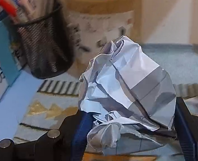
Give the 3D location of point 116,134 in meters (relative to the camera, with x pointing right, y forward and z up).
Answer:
(0.009, 0.093, -0.030)

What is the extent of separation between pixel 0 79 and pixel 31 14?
0.12m

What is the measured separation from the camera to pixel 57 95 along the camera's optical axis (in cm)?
25.3

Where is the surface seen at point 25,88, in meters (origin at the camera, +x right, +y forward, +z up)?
(-0.122, 0.271, -0.017)

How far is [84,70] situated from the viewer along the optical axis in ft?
0.83

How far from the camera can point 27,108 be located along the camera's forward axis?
9.36 inches

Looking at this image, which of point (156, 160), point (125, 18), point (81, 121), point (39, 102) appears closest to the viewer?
point (81, 121)

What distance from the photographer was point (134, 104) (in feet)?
0.31

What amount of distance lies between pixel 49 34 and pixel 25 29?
0.128 ft

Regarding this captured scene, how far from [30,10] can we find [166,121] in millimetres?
238

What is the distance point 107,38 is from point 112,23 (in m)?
0.02

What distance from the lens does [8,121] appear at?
221mm

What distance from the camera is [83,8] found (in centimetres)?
18.8

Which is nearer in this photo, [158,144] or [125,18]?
[158,144]

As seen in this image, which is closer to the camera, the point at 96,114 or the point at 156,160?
the point at 96,114

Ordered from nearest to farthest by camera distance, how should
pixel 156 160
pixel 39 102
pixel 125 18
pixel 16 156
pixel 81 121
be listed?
pixel 16 156, pixel 81 121, pixel 156 160, pixel 125 18, pixel 39 102

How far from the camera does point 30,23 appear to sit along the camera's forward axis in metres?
0.23

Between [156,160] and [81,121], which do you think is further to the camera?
[156,160]

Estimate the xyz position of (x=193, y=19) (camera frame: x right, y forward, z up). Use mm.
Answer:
(161, 255, 104)

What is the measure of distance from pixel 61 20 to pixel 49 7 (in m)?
0.04

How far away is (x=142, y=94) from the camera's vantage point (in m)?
0.09

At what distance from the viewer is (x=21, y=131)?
0.681ft

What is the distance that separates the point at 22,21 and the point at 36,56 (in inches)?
2.38
